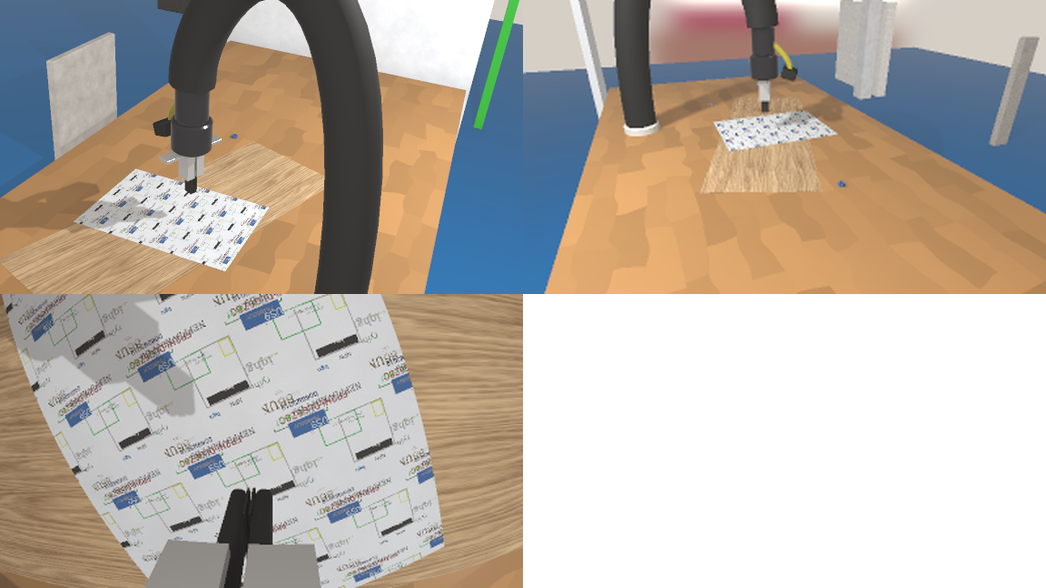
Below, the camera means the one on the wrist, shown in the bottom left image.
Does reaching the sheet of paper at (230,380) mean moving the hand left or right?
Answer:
Going by the photo, left.
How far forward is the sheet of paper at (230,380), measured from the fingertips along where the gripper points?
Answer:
Looks like 5.3 cm.
